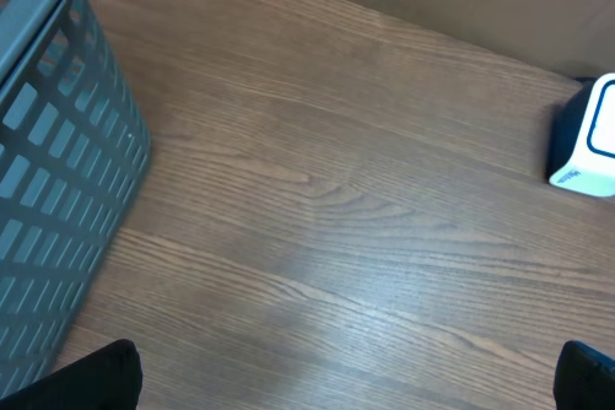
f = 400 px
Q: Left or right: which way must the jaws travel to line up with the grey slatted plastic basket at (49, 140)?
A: left
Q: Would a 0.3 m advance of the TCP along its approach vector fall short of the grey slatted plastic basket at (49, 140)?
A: no
